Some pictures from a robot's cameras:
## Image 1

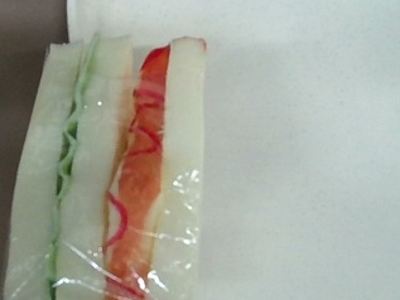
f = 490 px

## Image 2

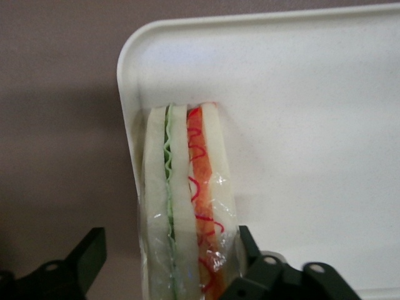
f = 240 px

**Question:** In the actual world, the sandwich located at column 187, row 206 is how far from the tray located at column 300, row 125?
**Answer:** 108 mm

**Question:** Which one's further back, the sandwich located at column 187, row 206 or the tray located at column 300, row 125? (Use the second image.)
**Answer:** The tray

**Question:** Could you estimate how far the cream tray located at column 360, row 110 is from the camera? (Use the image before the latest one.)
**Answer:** 221 mm

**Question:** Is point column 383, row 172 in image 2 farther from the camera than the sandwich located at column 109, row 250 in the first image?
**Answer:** Yes

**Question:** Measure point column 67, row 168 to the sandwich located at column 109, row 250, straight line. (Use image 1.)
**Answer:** 26 mm

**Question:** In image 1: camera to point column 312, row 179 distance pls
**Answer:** 229 mm

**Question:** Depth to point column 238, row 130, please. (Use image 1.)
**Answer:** 219 mm

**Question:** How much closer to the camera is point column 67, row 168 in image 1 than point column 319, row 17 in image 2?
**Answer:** 38 mm

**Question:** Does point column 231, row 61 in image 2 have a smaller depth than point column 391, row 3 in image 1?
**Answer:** Yes

